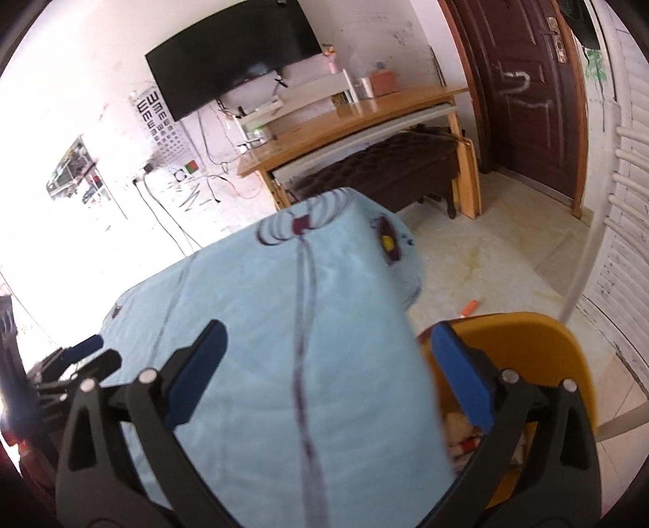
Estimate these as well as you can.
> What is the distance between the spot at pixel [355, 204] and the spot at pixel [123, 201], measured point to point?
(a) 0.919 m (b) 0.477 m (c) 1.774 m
(c)
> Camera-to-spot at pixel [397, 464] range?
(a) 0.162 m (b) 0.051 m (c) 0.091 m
(c)
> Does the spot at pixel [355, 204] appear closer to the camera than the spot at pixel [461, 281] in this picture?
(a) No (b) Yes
(b)
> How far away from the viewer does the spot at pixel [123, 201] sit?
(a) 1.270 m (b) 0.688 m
(a)
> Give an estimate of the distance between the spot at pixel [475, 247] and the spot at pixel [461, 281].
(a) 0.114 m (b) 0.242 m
(b)
